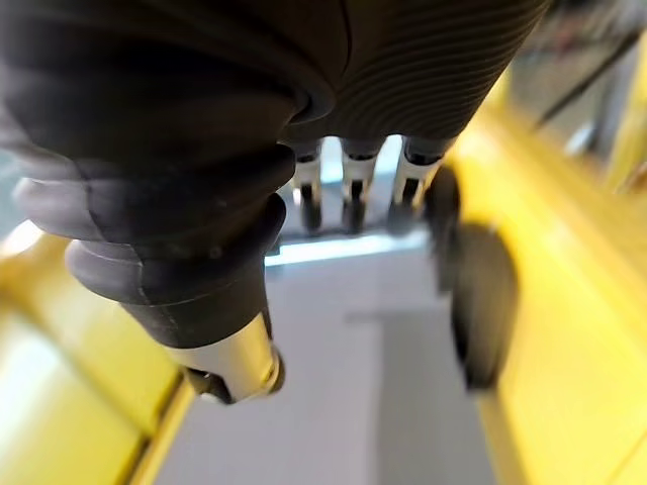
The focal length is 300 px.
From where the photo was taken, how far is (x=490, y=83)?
7.3 centimetres

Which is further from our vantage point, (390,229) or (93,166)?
(390,229)

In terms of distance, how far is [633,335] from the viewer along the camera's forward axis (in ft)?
0.600

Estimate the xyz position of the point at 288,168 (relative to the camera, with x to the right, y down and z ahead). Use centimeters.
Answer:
(-0.6, -1.9, 6.8)

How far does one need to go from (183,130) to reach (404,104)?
0.183 ft

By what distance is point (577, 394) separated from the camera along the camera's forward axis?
0.217 meters

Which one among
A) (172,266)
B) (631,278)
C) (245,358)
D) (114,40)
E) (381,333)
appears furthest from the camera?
(381,333)

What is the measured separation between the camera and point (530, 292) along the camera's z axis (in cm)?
27.3

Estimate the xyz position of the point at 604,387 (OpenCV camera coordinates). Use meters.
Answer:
(0.188, 0.086, 0.196)

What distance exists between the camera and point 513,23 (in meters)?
0.056

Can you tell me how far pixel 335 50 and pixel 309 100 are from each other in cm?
1.0

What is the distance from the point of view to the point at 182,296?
67 mm

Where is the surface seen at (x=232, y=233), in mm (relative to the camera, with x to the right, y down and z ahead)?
(-18, -5, 66)

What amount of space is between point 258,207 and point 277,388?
8.6cm

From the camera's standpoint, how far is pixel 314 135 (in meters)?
0.090

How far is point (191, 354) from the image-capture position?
0.291 feet

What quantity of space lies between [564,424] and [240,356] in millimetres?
265

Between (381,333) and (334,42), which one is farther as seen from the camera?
(381,333)

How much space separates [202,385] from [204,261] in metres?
0.055

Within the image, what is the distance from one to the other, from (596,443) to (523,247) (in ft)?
0.522

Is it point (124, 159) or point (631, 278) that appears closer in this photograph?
point (124, 159)

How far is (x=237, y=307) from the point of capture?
82 mm

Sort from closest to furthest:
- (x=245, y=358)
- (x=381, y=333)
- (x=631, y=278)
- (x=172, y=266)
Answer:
(x=172, y=266)
(x=245, y=358)
(x=631, y=278)
(x=381, y=333)
